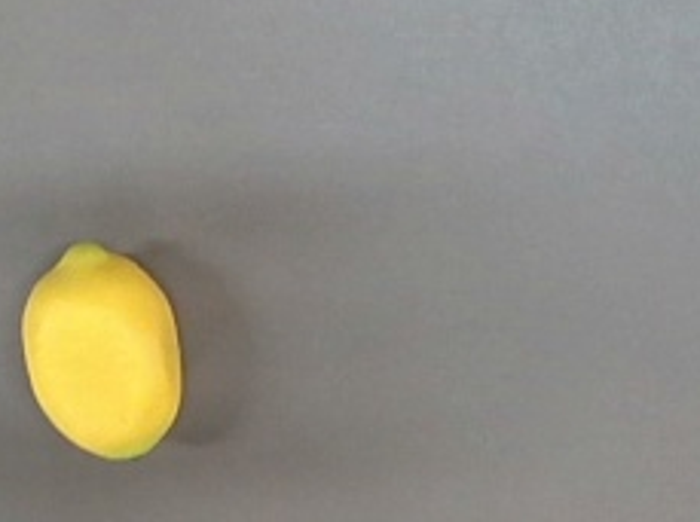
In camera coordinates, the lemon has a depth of 0.469m.
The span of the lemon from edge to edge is 0.062m.
